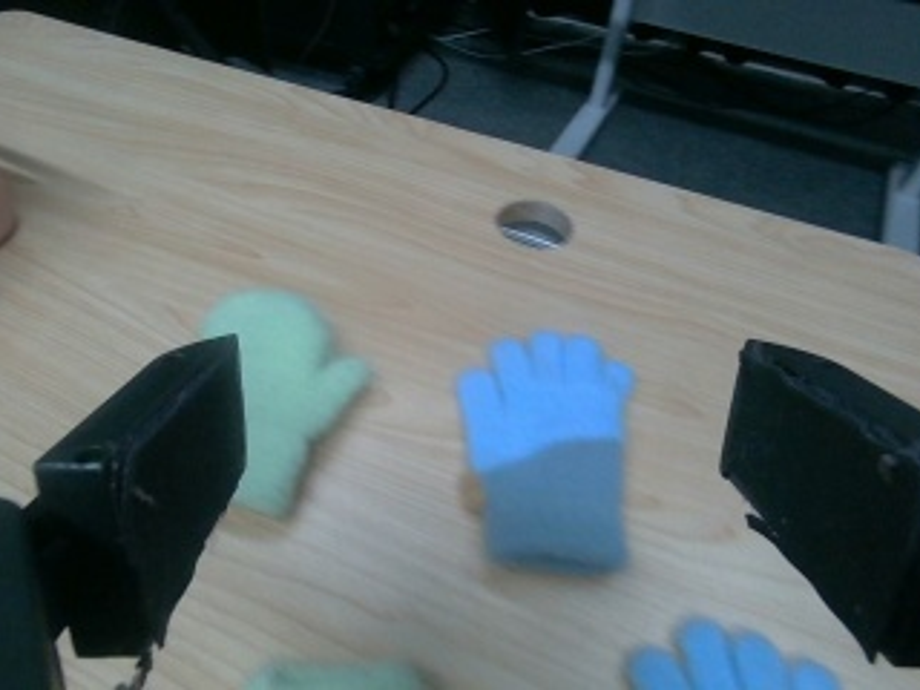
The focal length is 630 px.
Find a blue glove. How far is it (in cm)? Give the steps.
Pixel: (541, 403)
Edge pixels: (470, 449), (622, 454)
Size in pixels = sqrt((622 - 470)^2 + (454 - 449)^2) = 152 px
Real size: about 6.8 cm
Depth = focal length * real size / size in pixels = 630 * 6.8 / 152 = 28.2 cm
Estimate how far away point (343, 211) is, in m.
0.407
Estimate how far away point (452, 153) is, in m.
0.457
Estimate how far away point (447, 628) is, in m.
0.242
